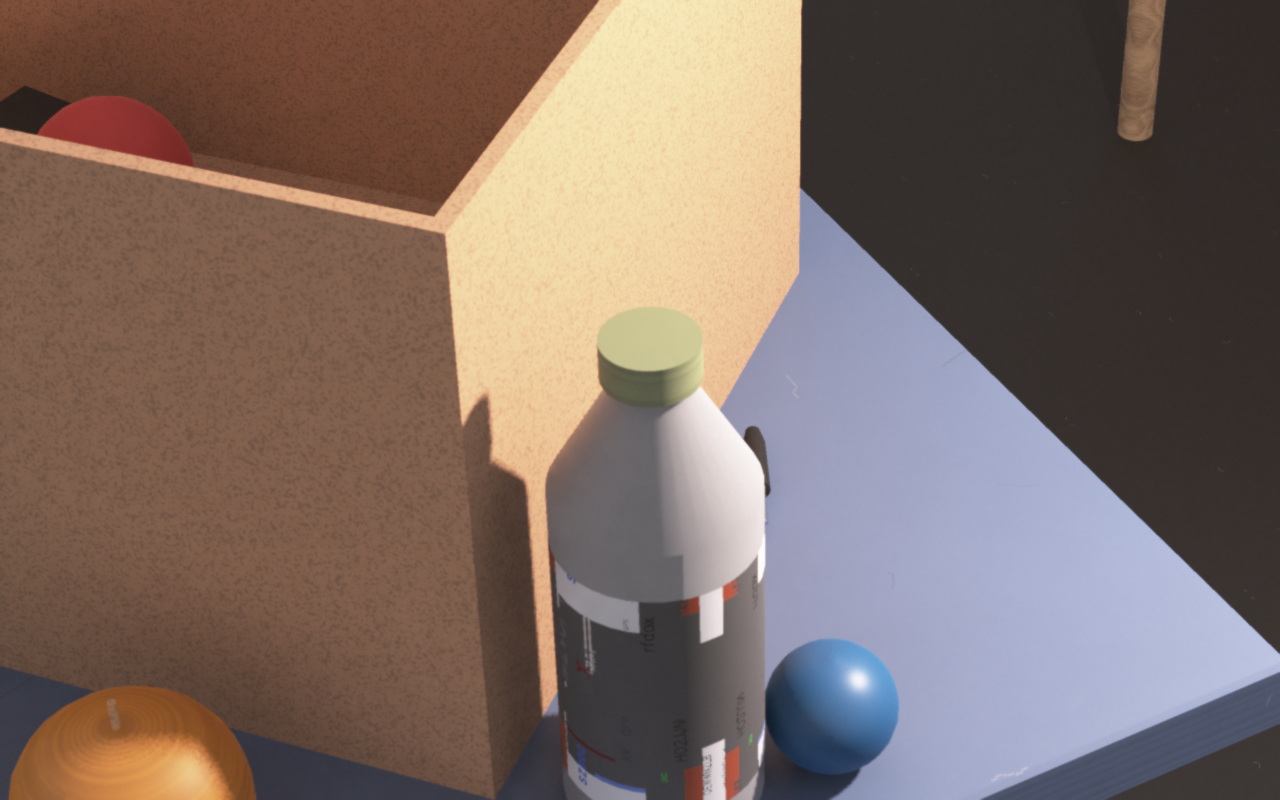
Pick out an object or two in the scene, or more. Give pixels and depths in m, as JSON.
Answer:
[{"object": "ball", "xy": [831, 706], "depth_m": 0.876}]

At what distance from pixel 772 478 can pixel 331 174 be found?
260mm

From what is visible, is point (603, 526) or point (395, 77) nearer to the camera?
point (603, 526)

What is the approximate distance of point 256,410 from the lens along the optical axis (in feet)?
2.725

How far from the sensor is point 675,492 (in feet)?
2.625

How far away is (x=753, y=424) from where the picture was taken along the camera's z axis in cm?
104.2

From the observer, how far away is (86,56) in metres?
1.178

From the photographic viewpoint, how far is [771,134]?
1.038 metres

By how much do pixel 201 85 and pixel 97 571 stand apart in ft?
1.047

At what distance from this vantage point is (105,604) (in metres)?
0.912

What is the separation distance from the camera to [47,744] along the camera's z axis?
0.835 m

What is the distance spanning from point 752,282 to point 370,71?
0.612 feet

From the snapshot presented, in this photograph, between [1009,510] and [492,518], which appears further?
[1009,510]

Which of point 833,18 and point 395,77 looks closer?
point 395,77

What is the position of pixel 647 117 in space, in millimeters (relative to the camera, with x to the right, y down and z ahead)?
(2, -90, 900)

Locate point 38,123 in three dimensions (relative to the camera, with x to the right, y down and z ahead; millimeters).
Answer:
(-242, -111, 1140)

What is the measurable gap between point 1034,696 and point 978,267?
124.0cm

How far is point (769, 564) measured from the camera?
98.2 cm
